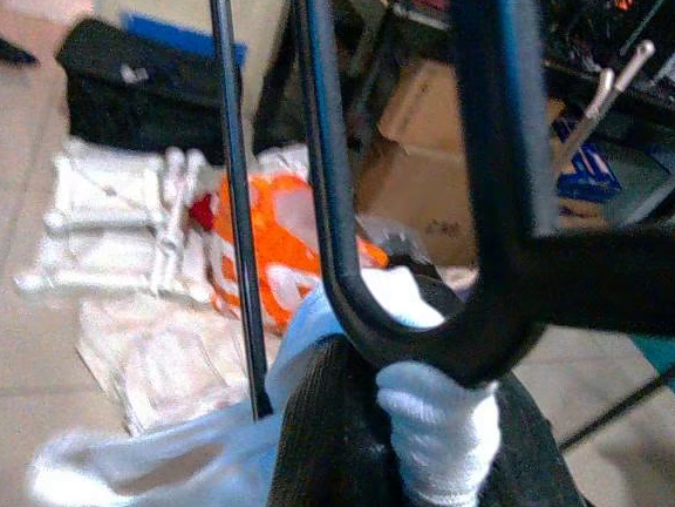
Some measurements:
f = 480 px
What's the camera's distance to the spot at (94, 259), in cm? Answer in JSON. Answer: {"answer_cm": 107.9}
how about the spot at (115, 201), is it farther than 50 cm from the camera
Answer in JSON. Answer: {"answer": true}
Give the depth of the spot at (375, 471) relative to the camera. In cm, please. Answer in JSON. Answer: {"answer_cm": 5.8}
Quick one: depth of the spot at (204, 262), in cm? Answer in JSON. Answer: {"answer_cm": 115.2}
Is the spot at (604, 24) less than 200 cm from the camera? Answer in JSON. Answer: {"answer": true}
